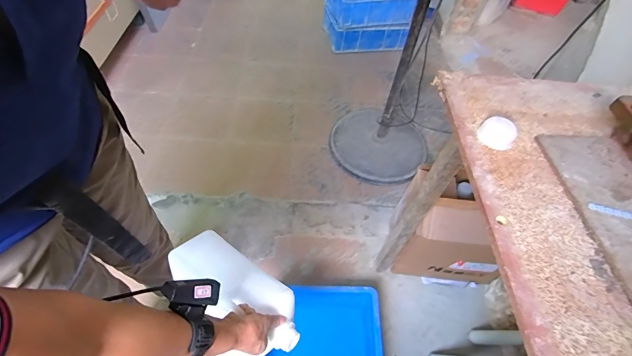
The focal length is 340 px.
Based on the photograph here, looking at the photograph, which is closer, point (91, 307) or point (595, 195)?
point (91, 307)

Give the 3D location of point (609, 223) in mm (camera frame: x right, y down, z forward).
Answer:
(342, 53, 393)

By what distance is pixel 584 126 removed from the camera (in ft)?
1.658

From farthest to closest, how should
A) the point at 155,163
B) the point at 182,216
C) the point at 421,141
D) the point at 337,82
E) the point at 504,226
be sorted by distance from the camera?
the point at 337,82 > the point at 421,141 > the point at 155,163 > the point at 182,216 > the point at 504,226

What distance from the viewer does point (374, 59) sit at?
205.7 centimetres

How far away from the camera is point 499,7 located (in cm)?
236.9

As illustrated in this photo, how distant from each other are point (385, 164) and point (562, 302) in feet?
3.834

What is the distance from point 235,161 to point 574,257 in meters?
1.331

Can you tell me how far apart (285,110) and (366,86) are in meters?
0.517

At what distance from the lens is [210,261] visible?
0.656 metres

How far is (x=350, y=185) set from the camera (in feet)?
4.706

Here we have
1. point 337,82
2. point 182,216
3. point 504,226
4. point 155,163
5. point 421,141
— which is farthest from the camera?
point 337,82

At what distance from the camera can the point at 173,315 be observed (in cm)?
40.9

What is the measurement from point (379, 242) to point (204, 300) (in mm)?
929

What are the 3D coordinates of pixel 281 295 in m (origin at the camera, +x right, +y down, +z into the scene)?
(-0.063, 0.215, 0.615)

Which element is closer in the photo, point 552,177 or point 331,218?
point 552,177

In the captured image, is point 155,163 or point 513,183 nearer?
point 513,183

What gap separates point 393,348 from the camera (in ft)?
3.510

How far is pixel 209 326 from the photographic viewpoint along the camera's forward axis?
0.430 meters

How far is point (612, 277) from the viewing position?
1.174 feet

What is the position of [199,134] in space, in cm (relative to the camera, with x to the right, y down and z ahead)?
(-56.4, -21.1, 163.4)

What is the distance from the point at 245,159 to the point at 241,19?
1.211m

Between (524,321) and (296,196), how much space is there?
3.645 feet
